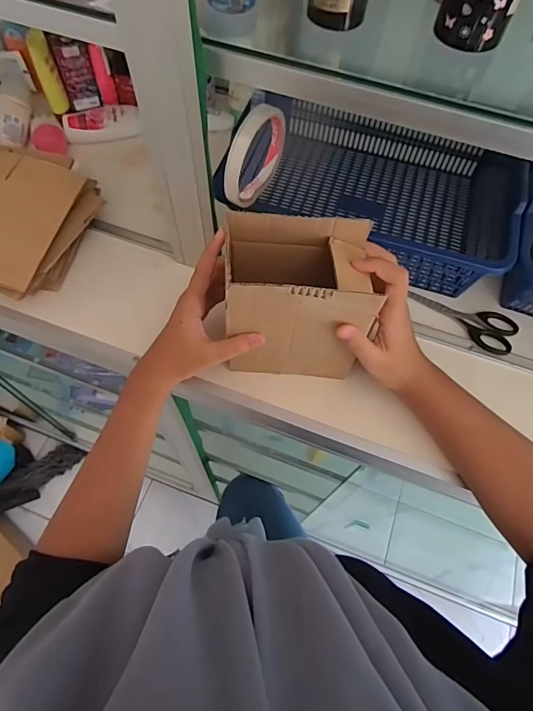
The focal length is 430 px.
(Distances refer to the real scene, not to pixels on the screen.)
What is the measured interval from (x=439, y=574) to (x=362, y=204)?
4.068 feet

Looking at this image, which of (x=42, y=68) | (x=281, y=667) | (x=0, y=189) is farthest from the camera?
(x=42, y=68)

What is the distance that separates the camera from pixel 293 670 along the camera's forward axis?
21.4 centimetres

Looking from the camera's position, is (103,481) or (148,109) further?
(103,481)

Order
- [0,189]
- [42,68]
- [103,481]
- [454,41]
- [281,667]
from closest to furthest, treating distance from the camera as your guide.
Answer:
[281,667], [454,41], [103,481], [0,189], [42,68]

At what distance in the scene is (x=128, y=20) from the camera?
30.1 cm

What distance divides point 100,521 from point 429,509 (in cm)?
123.7

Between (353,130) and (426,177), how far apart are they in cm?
12.9

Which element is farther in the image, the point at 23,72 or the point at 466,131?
the point at 23,72

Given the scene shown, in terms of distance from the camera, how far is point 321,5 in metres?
0.323

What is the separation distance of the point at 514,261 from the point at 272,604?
1.333 ft

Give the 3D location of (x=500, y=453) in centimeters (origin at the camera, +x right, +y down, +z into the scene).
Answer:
(21.8, 9.1, 39.7)

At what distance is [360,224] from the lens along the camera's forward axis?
376 millimetres

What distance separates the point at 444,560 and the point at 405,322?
1.243 m

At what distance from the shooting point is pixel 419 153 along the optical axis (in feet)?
2.084

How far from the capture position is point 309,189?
60.4cm

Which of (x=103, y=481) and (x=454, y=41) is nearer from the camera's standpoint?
(x=454, y=41)

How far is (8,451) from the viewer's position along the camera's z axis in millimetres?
1330

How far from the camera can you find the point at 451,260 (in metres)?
0.534

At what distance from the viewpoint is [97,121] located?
0.622 m

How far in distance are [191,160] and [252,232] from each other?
88 mm

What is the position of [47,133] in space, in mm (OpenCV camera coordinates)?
(-303, -306, 588)

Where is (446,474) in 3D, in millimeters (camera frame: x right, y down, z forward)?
(183, 121, 434)
